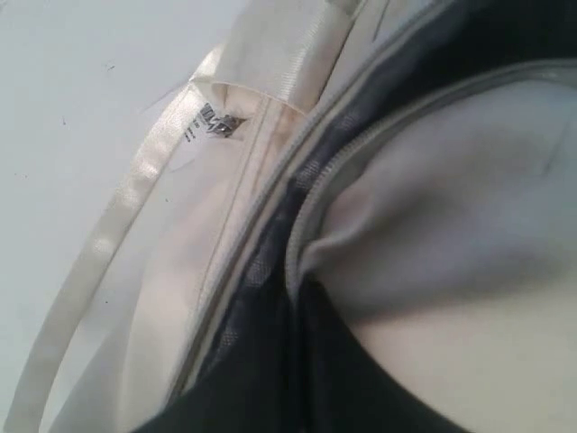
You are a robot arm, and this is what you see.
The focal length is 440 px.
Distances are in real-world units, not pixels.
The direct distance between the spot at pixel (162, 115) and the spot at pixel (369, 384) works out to 0.245 m.
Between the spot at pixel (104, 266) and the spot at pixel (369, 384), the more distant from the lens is the spot at pixel (104, 266).
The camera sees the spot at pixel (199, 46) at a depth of 0.291 m.
